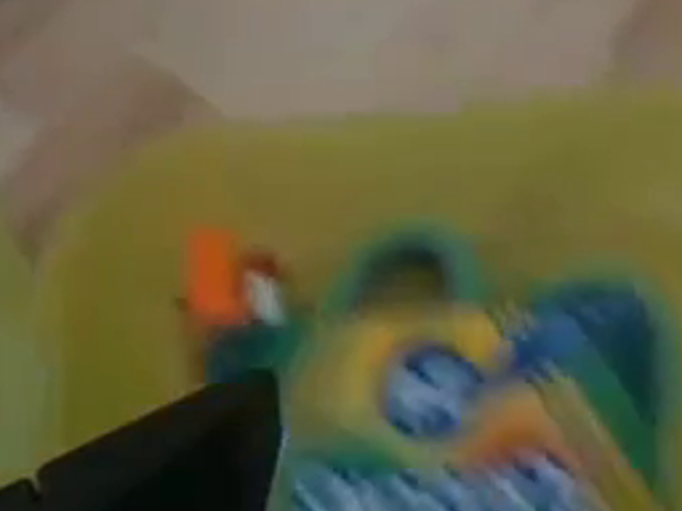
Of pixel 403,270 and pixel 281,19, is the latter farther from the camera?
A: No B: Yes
B
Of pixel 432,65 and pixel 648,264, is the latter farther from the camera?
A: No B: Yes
A
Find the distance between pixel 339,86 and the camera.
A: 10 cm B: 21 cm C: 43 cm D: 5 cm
B
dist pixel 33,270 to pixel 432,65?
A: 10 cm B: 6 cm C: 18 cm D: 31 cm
A
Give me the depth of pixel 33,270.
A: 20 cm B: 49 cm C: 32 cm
A
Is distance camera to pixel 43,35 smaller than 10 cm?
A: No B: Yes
A
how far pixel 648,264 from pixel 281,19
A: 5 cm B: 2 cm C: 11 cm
C
